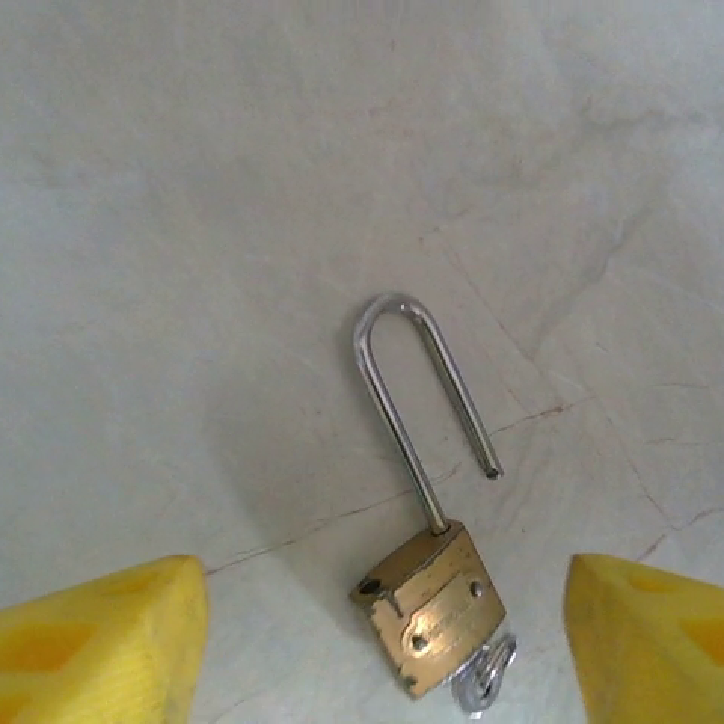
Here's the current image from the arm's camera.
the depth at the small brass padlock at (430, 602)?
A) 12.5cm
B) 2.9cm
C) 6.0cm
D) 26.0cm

A

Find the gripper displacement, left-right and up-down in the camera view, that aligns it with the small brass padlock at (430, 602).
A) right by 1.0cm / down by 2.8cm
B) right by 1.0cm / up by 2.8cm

A

